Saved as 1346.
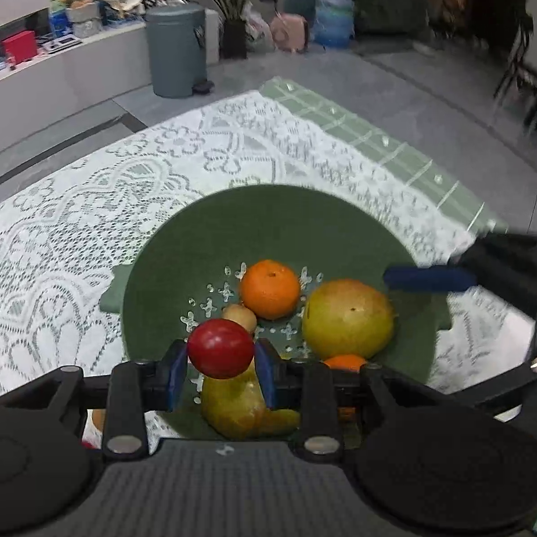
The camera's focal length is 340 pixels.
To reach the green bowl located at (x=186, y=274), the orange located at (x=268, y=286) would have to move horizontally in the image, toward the left.
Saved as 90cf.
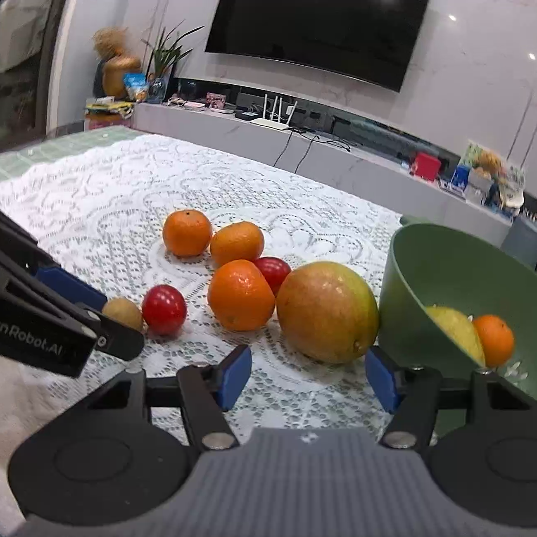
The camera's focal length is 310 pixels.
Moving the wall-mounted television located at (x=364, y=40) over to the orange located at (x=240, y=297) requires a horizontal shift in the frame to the left.
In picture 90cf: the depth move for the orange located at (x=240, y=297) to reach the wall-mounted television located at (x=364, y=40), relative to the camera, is farther
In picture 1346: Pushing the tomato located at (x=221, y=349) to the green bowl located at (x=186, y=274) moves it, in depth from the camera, farther
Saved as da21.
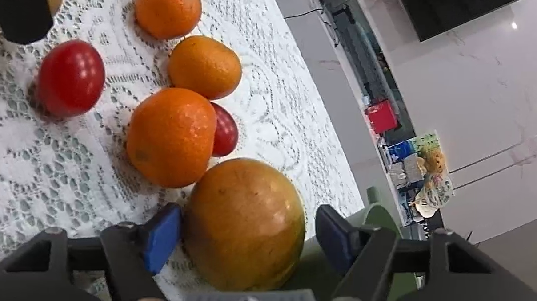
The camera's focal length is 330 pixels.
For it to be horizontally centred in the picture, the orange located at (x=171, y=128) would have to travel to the right.
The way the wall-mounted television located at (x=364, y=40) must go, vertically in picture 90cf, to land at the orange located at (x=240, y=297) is down.
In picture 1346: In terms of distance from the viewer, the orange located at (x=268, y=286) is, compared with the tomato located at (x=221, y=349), farther.
